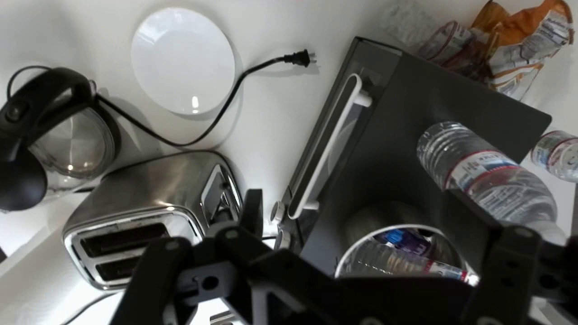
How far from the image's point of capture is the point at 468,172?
11.12 inches

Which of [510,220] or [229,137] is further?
[229,137]

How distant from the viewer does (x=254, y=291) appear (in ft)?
0.32

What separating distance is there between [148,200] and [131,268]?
0.11 meters

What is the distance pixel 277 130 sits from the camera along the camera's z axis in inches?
23.84

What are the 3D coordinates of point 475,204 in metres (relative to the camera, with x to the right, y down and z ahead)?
(0.077, 0.017, 0.138)

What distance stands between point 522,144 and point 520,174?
0.586ft

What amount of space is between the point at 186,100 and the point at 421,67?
0.39m

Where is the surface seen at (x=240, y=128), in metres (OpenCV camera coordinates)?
(-0.093, -0.065, 0.606)

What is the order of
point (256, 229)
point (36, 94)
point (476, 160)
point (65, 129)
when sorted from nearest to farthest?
point (256, 229), point (476, 160), point (36, 94), point (65, 129)

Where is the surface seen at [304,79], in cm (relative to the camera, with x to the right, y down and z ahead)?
(2.4, -14.7, 56.8)

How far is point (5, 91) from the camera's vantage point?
1.910 feet

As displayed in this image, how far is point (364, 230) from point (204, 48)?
0.39m

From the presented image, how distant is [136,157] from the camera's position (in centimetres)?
62.3

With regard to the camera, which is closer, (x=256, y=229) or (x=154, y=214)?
(x=256, y=229)

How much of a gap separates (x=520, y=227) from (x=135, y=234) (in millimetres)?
486

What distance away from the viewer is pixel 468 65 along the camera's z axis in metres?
0.51

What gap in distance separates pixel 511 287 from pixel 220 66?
0.54m

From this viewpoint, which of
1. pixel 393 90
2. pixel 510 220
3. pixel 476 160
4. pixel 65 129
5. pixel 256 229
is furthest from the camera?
pixel 65 129

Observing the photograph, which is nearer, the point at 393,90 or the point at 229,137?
the point at 393,90

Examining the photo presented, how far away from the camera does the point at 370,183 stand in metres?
0.42

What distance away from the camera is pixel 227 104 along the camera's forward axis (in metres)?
0.58

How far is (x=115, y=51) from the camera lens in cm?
55.3
